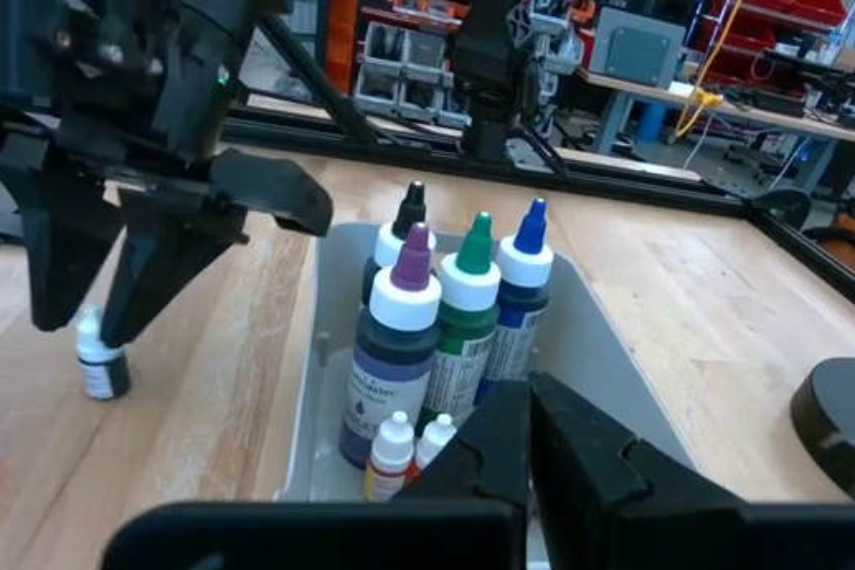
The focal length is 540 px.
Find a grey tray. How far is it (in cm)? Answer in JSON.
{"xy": [580, 354], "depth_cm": 27.5}
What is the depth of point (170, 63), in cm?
21.8
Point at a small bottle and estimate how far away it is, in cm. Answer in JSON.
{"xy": [103, 361], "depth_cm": 23.9}
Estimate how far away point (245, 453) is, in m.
0.245
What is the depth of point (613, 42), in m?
2.003
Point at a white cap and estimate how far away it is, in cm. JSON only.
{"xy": [393, 443], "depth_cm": 21.5}
